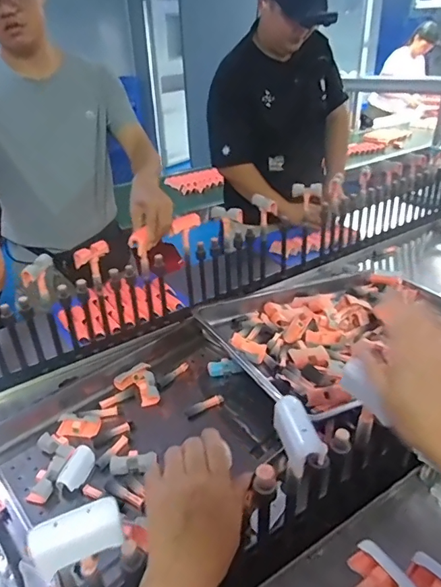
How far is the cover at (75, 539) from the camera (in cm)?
37.5
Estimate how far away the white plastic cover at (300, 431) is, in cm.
45.0
